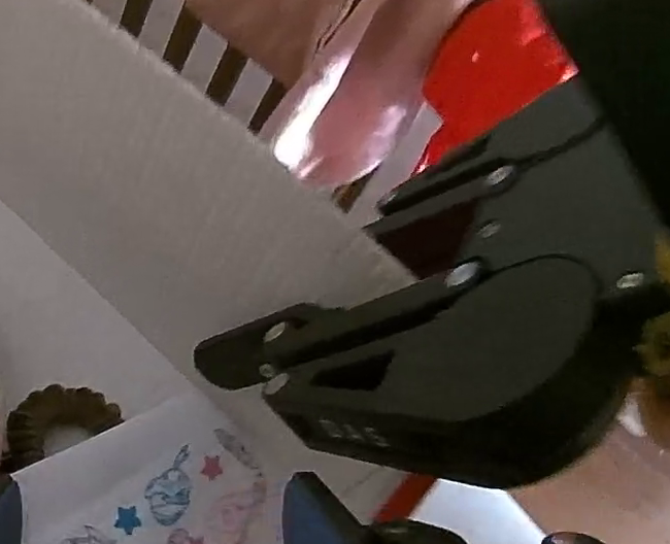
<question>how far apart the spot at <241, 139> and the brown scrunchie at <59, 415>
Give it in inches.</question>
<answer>I'd say 4.5 in.</answer>
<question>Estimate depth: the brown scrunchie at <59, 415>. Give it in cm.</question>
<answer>Its depth is about 24.2 cm.</answer>
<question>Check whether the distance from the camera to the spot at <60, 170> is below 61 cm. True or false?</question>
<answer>true</answer>
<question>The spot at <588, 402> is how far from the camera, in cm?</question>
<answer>That's 12.2 cm.</answer>
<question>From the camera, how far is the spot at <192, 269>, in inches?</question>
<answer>9.6 in or so.</answer>
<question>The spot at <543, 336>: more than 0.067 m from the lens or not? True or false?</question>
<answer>true</answer>
